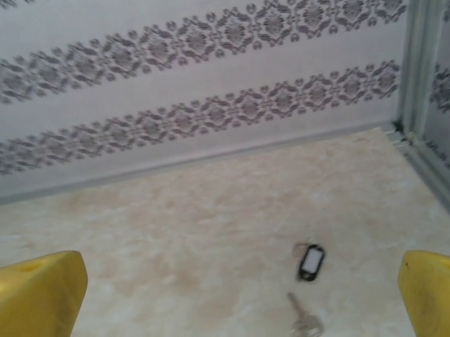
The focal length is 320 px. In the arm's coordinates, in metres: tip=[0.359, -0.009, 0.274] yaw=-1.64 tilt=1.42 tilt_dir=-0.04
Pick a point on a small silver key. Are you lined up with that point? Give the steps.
Small silver key: at (308, 326)
Spot straight below the gripper: below the image
Gap right in the image ≈ 0.018 m
Gap up in the image ≈ 0.103 m
Image right, in the arm's axes = (cos(yaw), sin(yaw)) = (cos(-1.64), sin(-1.64)) = (-0.069, -0.998)
Image up, in the arm's axes = (-sin(yaw), cos(yaw)) = (0.998, -0.069)
Move = gap right × image right + gap up × image up = 0.018 × (-0.069, -0.998) + 0.103 × (0.998, -0.069) = (0.102, -0.025) m
New position = tip + move = (0.359, -0.009) + (0.102, -0.025) = (0.461, -0.034) m
Length of the move = √(0.102² + (-0.025)²) = 0.105 m
Lined up (within 0.02 m)? 0.105 ≥ 0.02, so no
